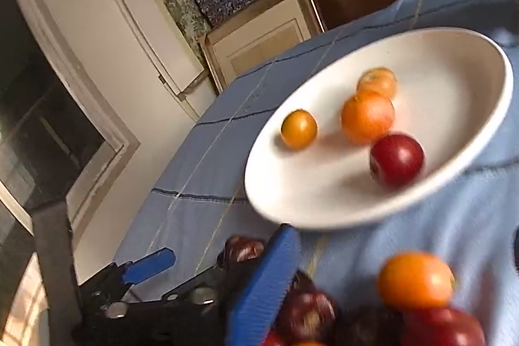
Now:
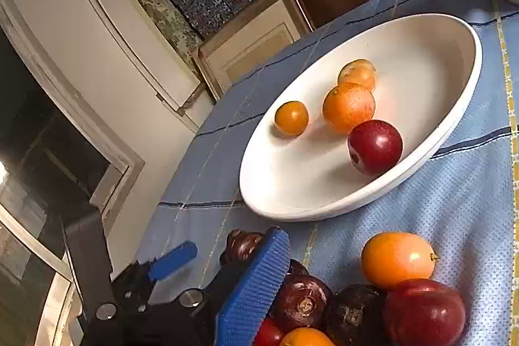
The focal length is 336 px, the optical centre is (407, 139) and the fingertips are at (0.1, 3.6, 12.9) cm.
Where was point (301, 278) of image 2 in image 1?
[308, 290]
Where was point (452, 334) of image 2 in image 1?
out of view
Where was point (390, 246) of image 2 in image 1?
[409, 265]
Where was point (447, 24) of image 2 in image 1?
[474, 42]
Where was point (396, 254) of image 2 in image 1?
[415, 274]
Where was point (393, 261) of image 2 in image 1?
[412, 281]
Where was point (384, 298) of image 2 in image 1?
[400, 318]
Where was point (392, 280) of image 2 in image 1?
[411, 301]
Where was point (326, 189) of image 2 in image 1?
[337, 199]
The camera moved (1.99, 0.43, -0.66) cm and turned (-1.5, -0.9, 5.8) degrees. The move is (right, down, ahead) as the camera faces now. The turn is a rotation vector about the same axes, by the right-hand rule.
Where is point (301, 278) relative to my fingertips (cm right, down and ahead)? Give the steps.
Match in image 1: (308, 290)
Lens distortion: too large to triangulate
Depth by eye ≈ 18.4 cm
Right of the camera ≈ -6.4 cm
Down from the camera ≈ 8.4 cm
Offset = (right, down, depth) − fingertips = (-6.4, 8.4, 18.4) − (0.1, 3.6, 12.9) = (-6.5, 4.8, 5.5) cm
Would the fingertips close on that exact spot? no
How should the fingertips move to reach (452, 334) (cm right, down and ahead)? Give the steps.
Match in image 1: out of view, so can't triangulate
Depth by eye ≈ 12.8 cm
Right of the camera ≈ 1.9 cm
Down from the camera ≈ 8.5 cm
Offset = (right, down, depth) − fingertips = (1.9, 8.5, 12.8) − (0.1, 3.6, 12.9) = (1.8, 4.9, -0.1) cm
Would the fingertips close on that exact spot? no
